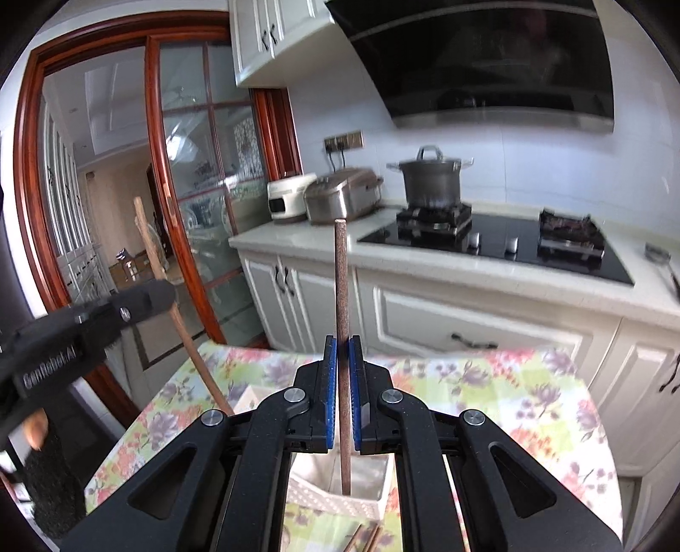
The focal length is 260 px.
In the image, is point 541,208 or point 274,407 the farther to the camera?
point 541,208

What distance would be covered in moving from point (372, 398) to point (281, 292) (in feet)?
3.56

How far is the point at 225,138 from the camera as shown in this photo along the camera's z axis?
1231 millimetres

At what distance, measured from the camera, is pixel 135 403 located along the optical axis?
47.83 inches

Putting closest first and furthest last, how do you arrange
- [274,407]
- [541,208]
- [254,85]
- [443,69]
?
1. [274,407]
2. [443,69]
3. [541,208]
4. [254,85]

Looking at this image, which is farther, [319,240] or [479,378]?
[319,240]

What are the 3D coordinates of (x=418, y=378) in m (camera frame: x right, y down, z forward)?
(0.127, 0.160, 0.398)

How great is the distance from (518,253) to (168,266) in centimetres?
291.9

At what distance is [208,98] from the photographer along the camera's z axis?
1.07m

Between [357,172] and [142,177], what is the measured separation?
17.221 feet

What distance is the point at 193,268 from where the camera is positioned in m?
1.20

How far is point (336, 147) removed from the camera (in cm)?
128.2

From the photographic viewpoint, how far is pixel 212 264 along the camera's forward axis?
1.35m

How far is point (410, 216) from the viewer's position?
808mm

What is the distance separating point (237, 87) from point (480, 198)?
1481 millimetres

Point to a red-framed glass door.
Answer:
(204, 191)

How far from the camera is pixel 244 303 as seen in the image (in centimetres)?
156.6

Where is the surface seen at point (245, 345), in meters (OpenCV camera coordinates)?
(-0.637, 0.429, 1.609)
